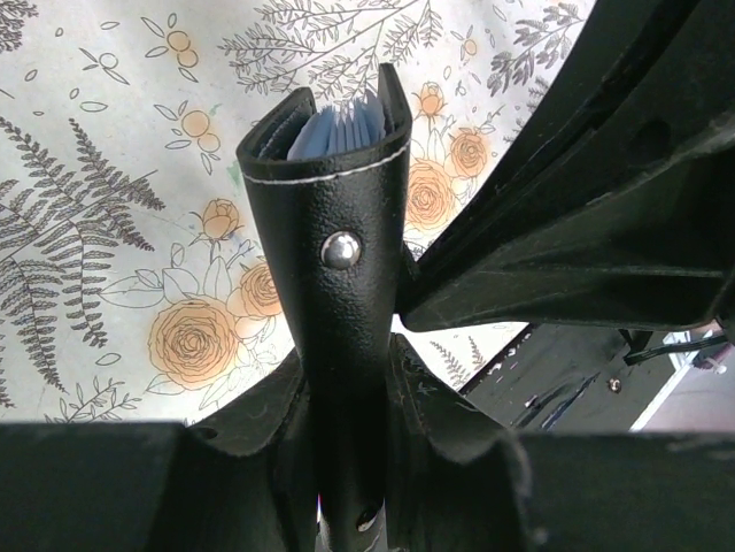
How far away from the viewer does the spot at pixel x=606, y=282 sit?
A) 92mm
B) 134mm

B)

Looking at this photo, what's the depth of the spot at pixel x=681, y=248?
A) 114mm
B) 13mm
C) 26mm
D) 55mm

A)

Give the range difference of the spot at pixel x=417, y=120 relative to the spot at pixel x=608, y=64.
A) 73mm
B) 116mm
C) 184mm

C)

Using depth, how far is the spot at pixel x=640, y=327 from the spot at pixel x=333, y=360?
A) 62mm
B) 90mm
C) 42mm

B)

